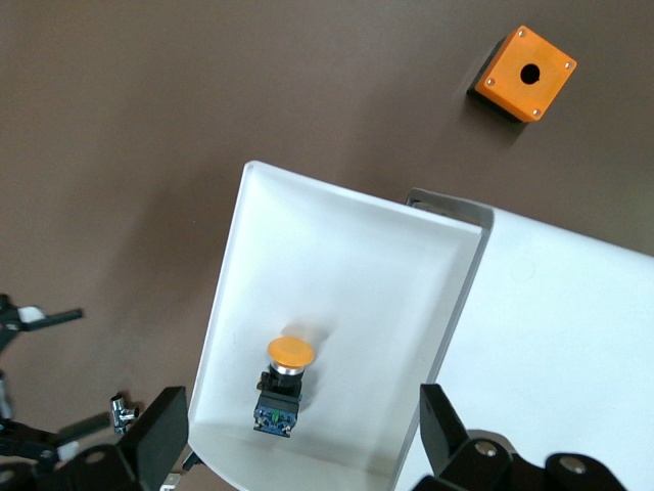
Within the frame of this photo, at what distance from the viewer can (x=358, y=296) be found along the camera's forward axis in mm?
340

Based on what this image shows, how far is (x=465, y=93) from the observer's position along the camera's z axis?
0.498 metres

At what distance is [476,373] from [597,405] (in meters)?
0.091

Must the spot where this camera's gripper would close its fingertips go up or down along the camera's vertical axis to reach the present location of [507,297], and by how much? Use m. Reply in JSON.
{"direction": "up", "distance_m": 0.027}

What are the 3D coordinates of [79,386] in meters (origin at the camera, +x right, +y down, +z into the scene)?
(-0.393, 0.218, 0.616)

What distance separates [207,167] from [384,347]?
33.9cm

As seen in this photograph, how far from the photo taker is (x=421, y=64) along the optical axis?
49.2 cm

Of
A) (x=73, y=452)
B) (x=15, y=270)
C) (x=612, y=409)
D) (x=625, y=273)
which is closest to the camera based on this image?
(x=625, y=273)

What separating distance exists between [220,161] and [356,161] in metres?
0.181

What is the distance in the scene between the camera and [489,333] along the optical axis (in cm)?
26.5

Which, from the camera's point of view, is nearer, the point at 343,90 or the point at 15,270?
the point at 343,90

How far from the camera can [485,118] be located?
504 mm

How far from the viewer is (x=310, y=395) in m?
0.362

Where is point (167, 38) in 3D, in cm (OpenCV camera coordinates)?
(-20.3, -26.1, 49.1)

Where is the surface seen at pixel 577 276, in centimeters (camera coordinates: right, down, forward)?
(16.2, 1.9, 25.6)

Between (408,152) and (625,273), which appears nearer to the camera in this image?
(625,273)

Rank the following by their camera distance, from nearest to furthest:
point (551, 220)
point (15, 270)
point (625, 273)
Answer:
point (625, 273), point (551, 220), point (15, 270)

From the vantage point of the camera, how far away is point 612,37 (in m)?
0.480

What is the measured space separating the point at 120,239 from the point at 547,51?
585 millimetres

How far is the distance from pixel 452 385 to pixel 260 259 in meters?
0.178

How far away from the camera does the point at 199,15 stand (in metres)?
0.485

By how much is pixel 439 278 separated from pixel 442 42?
0.322 meters

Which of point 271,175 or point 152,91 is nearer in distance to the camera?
point 271,175

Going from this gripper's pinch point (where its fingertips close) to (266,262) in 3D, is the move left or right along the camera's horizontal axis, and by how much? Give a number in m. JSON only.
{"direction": "left", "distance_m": 0.043}

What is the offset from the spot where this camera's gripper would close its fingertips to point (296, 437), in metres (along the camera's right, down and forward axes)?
(-0.020, 0.119, 0.207)

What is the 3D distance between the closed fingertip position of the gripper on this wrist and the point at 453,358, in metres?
0.143

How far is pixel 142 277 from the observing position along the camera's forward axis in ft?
1.862
